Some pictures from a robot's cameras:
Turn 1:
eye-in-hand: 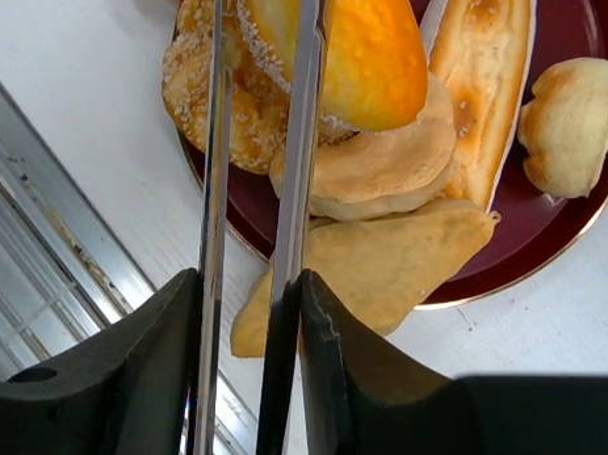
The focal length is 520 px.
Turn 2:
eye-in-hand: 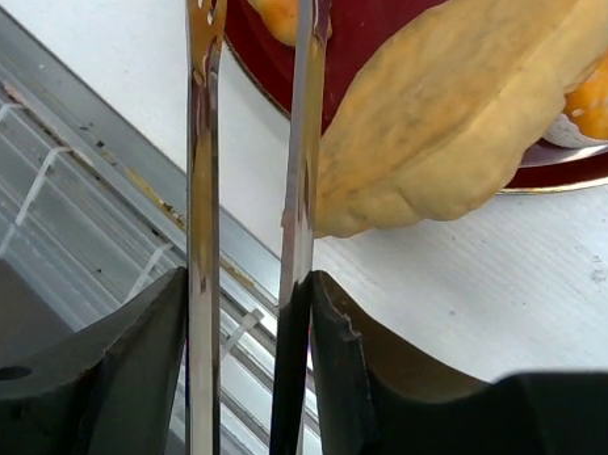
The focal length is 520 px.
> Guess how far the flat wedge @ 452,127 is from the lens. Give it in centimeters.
17.8 cm
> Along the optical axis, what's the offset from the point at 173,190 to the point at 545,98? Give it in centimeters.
-14.1 cm
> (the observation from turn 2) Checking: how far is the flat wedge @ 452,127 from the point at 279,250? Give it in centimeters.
13.9 cm
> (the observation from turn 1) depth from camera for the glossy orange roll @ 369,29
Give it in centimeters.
18.9 cm
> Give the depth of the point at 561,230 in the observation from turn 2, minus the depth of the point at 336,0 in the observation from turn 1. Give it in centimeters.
6.8 cm
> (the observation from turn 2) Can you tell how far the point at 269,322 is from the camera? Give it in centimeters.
30.4 cm
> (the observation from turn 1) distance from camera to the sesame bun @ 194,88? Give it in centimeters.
26.2 cm
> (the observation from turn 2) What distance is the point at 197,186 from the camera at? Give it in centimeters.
13.7 cm
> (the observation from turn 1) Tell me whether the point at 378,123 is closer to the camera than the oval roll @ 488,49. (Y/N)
Y
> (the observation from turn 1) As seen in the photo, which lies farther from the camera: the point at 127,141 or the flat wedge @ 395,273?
the point at 127,141
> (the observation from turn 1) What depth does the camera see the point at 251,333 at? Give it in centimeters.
29.0 cm
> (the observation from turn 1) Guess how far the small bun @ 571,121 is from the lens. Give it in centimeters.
28.8 cm
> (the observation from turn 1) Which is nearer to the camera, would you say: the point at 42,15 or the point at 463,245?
the point at 463,245
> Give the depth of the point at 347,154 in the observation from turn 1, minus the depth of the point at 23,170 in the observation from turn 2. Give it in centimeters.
-7.9 cm
